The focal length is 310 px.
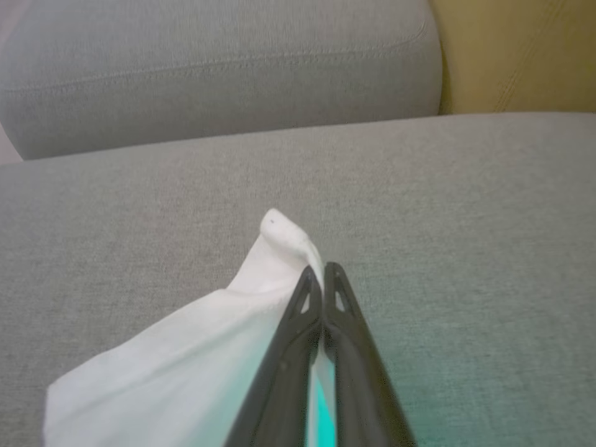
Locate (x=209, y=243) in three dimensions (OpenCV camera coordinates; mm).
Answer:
(-48, 11, 172)

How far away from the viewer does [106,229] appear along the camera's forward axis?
18.7 centimetres

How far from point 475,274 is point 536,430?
6.9 cm

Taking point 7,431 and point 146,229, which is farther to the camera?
point 146,229

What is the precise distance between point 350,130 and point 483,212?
0.343 ft

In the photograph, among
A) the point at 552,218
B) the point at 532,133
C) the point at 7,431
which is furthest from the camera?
the point at 532,133

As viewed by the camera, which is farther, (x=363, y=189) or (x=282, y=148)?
(x=282, y=148)

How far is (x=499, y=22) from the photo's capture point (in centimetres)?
29.1

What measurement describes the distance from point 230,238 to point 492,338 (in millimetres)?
139

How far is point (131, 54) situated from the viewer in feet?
1.160

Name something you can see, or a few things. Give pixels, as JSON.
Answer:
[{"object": "sleeve", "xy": [213, 348]}]

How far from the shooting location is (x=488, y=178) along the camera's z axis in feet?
0.589

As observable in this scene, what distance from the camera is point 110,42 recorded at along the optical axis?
1.182 feet

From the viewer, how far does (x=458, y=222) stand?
16.3 cm

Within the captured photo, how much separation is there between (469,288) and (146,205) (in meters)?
0.189

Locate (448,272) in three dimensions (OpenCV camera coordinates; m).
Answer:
(0.075, 0.024, 0.147)

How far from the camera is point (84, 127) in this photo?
379 mm

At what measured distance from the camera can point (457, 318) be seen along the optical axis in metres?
0.134
